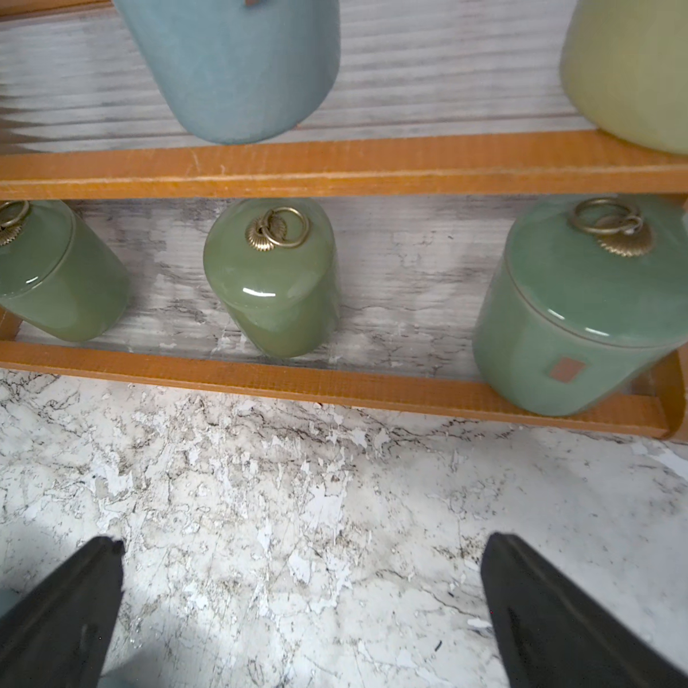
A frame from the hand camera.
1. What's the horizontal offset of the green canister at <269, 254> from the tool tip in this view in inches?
0.5 to the left
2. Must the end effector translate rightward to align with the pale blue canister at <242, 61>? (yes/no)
No.
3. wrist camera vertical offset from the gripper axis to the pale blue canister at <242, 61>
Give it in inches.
4.2 up
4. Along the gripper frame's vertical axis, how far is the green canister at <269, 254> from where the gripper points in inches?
1.5 up
